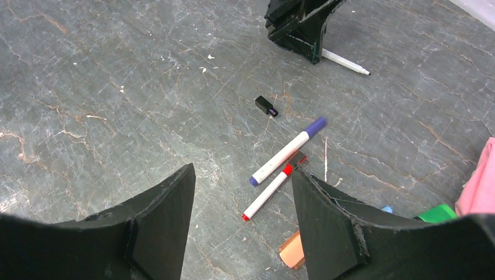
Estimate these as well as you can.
Which direction, right or left, do you sweep the thin white-barrelled pen located at (x=327, y=53) to get it farther from the gripper, as the camera sees it? right
To grab the thin white-barrelled pen located at (x=327, y=53), should the gripper head left or right in the camera's view? right
